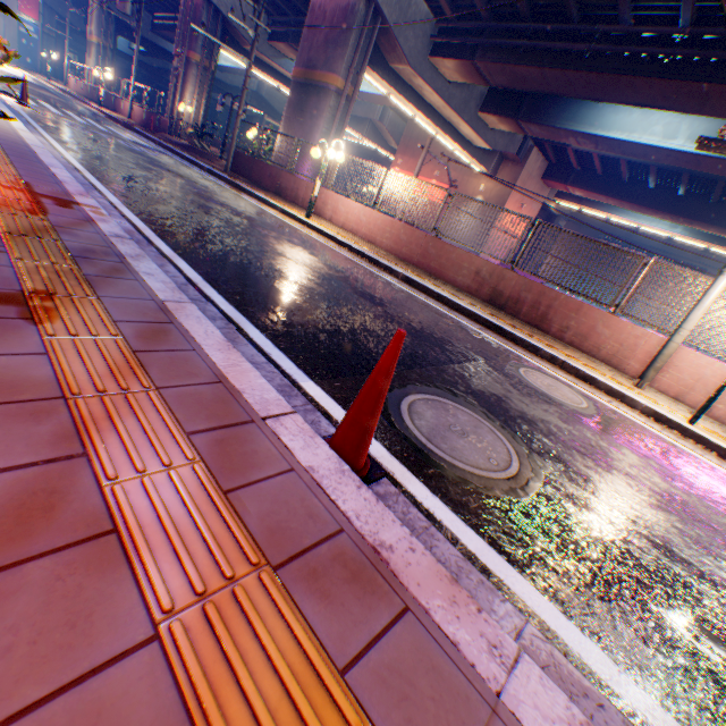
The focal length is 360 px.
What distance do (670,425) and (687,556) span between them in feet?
13.2

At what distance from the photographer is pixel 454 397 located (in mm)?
3625

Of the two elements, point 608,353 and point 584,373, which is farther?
point 608,353

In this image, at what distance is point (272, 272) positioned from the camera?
17.0 feet

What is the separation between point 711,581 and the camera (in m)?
2.47

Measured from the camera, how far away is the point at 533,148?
2591cm

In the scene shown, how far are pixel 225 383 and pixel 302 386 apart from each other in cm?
78

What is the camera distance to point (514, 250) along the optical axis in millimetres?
9008

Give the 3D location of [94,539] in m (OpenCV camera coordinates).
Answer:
(-0.77, 0.51, 1.05)

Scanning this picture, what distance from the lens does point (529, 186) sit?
28.4 meters

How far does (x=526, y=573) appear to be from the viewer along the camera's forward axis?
1.88m

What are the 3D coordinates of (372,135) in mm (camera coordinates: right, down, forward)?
(931, -21949, 35031)

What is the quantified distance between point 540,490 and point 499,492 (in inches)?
17.9

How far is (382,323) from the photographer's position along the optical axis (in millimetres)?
5004

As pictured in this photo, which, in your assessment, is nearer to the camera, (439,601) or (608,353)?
(439,601)

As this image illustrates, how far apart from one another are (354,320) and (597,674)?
3.79 metres

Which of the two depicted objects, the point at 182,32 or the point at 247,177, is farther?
the point at 182,32

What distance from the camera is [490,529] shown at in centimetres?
208

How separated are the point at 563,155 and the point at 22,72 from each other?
48.9 m

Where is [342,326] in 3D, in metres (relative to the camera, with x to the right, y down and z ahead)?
(-0.25, -0.43, 4.25)

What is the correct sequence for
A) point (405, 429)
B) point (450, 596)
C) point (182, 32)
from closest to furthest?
1. point (450, 596)
2. point (405, 429)
3. point (182, 32)

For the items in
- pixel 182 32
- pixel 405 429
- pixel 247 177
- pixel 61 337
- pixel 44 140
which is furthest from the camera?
pixel 182 32

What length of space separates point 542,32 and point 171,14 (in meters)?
35.7
